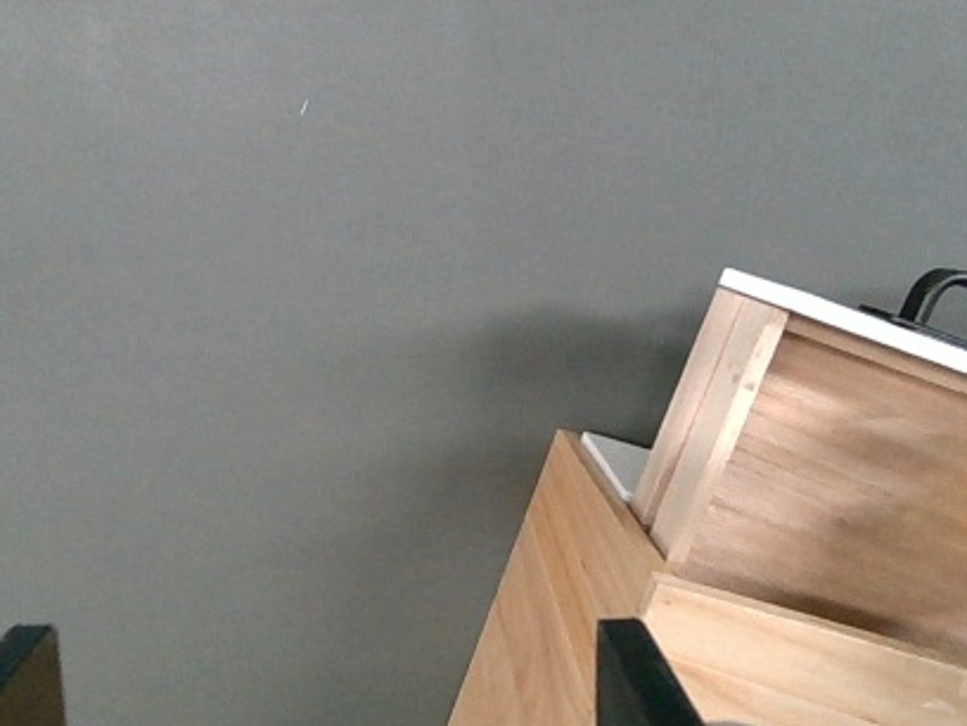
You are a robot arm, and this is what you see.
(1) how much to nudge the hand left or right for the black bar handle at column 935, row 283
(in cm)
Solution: Right: 25.7 centimetres
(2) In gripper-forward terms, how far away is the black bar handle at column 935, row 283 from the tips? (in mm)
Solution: 257 millimetres
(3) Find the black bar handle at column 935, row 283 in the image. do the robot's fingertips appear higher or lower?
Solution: Lower
